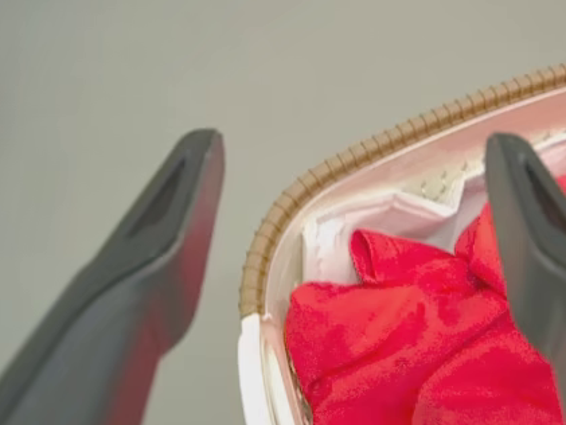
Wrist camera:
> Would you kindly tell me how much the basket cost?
Sorry, the photo can't tell me that.
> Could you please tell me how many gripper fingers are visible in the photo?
There are two gripper fingers visible.
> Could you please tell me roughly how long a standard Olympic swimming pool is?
About 50 metres.
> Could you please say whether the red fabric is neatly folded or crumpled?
It is crumpled.
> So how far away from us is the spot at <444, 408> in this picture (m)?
0.271 meters
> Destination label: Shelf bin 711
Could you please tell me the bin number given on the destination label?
Bin 711.
